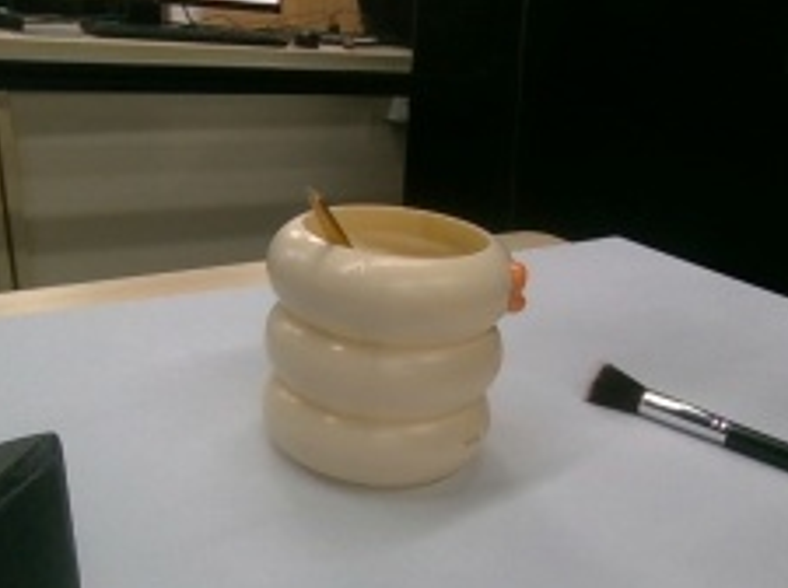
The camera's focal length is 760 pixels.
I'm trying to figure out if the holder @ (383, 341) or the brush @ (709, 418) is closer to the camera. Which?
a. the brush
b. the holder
b

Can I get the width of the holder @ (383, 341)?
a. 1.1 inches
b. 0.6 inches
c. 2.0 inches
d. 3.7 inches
d

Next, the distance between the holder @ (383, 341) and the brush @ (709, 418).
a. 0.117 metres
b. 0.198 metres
b

